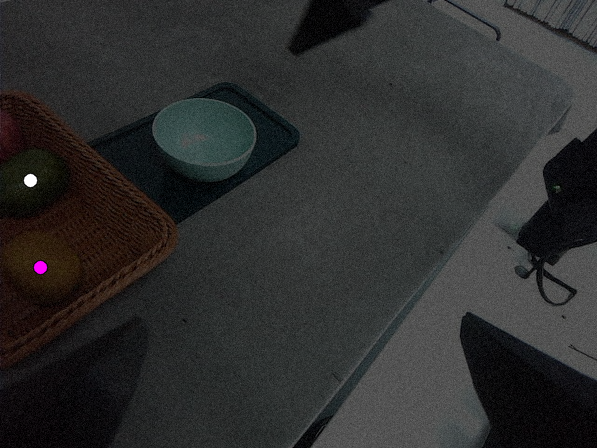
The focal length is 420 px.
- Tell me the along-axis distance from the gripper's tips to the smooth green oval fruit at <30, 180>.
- Close to 30 cm.
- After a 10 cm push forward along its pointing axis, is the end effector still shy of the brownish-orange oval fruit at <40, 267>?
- Yes.
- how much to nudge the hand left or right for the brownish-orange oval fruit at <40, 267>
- Close to 23 cm to the left.
